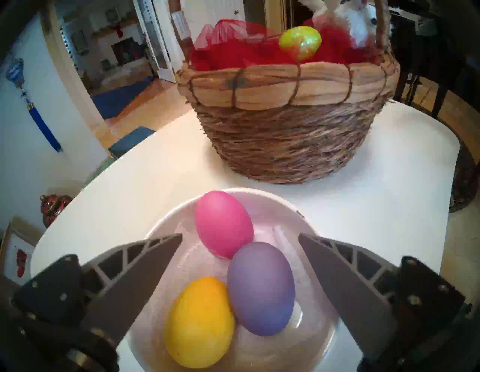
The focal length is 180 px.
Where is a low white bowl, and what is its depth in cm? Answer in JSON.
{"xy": [270, 229], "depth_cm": 15.4}
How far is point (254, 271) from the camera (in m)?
0.101
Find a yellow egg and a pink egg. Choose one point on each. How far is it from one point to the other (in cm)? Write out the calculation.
Yellow egg: pixel (200, 321), depth ≈ 8.9 cm
Pink egg: pixel (223, 223), depth ≈ 12.3 cm
Difference in the image plane ≈ 4.7 cm
Depth difference = 12.3 − 8.9 = 3.4 cm
Straight-line distance = √(difference in the image plane² + depth difference²) = √(4.7² + 3.4²) = 5.8 cm
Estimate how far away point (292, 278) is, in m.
0.104
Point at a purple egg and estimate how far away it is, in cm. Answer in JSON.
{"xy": [261, 288], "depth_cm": 9.6}
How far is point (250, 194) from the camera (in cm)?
14.6
